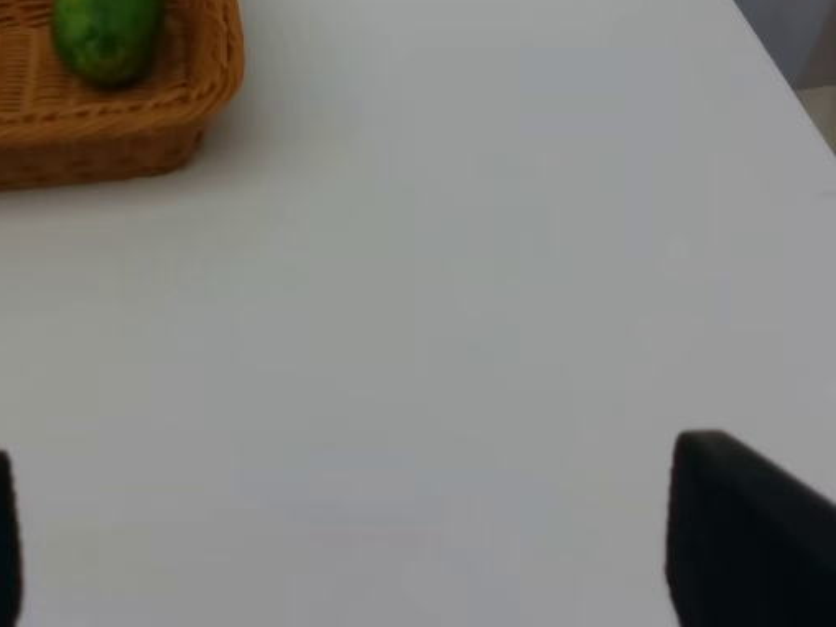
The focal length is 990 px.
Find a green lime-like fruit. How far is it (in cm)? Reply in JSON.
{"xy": [106, 25], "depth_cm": 49.0}
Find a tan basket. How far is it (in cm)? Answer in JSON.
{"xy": [7, 120], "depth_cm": 44.7}
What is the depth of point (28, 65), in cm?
55.2
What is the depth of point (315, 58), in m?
0.563
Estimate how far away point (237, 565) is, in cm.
36.1
